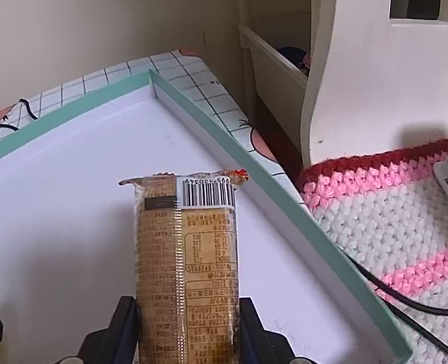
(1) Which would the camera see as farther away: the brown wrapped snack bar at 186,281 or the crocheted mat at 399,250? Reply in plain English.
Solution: It would be the crocheted mat.
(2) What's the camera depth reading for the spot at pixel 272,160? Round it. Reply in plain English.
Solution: 0.23 metres or so.
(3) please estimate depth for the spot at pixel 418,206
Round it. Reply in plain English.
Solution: It's roughly 0.20 metres from the lens.
